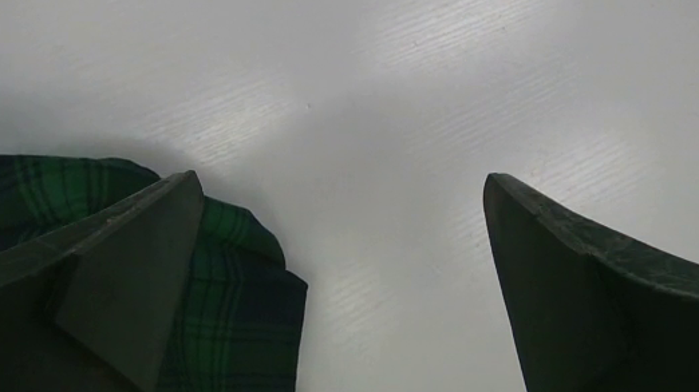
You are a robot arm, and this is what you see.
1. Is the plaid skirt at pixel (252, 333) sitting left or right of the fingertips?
left
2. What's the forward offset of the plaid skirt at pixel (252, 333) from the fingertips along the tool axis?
about 11mm
